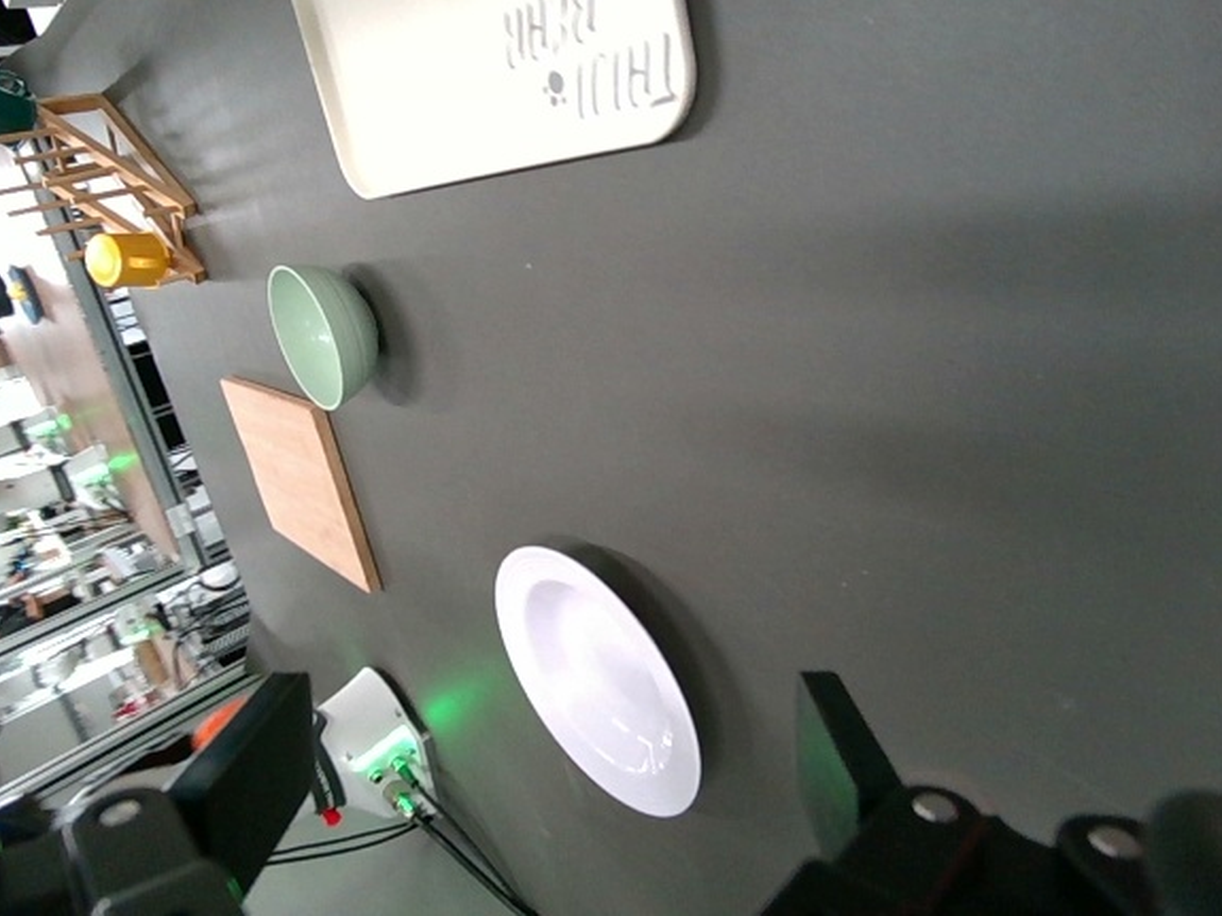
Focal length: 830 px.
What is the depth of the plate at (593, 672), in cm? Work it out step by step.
Physical size ≈ 22.2 cm
Edges: (512, 552), (683, 809)
Size in the image = sqrt((683 - 512)^2 + (809 - 552)^2) = 309 px
Depth = focal length * physical size / size in the image = 830 * 22.2 / 309 = 59.6 cm
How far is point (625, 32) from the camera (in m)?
0.399
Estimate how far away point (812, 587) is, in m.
0.445
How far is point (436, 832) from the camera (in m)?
1.094
